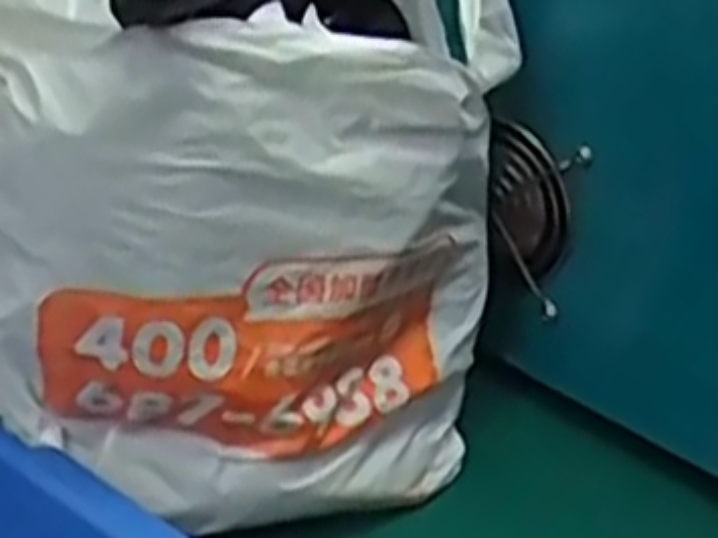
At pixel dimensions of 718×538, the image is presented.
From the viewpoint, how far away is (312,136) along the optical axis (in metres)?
0.459

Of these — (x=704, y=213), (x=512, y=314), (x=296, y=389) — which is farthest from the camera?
(x=512, y=314)

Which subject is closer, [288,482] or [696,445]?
[288,482]

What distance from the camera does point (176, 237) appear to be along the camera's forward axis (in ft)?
1.471

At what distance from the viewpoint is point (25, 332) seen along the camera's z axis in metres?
0.463

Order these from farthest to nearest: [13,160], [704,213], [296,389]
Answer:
[704,213] → [296,389] → [13,160]

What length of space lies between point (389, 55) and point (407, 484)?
18.8 centimetres

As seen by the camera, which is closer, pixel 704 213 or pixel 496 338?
pixel 704 213

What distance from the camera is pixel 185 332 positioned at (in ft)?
1.516

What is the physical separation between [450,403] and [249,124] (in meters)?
0.195

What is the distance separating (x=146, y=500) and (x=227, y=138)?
150 millimetres

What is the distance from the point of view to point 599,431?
24.12 inches

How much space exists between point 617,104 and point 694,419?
14.7 cm

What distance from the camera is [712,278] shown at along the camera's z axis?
1.813 feet

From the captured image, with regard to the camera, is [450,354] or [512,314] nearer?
[450,354]

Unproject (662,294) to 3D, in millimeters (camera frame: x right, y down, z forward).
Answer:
(134, 11, 572)

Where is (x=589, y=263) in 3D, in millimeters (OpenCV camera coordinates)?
(104, -2, 587)

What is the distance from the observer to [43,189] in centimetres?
43.0

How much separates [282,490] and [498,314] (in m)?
0.159

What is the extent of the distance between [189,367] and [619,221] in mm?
210

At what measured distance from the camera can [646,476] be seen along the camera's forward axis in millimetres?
597

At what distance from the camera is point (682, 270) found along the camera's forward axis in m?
0.562

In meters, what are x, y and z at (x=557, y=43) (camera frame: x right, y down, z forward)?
(0.085, -0.096, 0.556)
